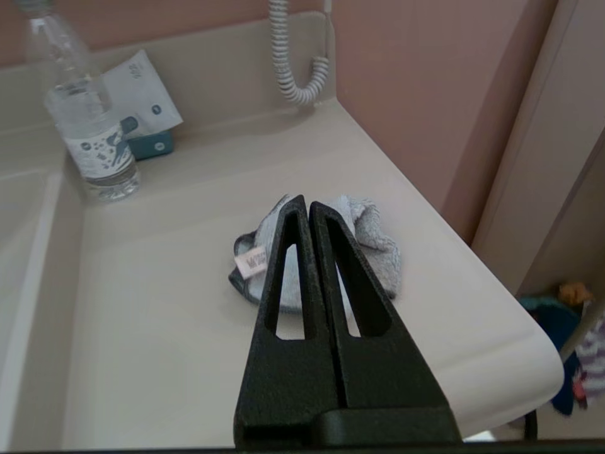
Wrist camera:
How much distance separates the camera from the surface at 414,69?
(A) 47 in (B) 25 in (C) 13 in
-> B
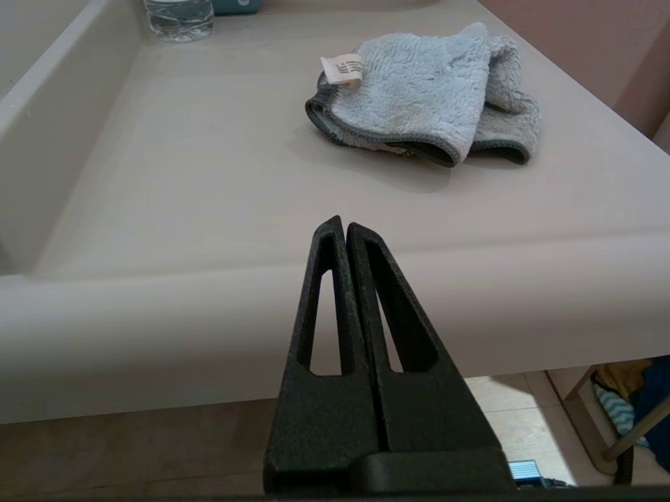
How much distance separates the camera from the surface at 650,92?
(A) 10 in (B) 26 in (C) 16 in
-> B
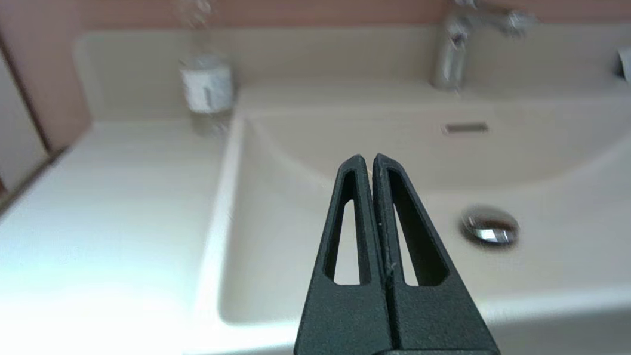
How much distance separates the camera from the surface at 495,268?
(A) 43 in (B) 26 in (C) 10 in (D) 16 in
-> D
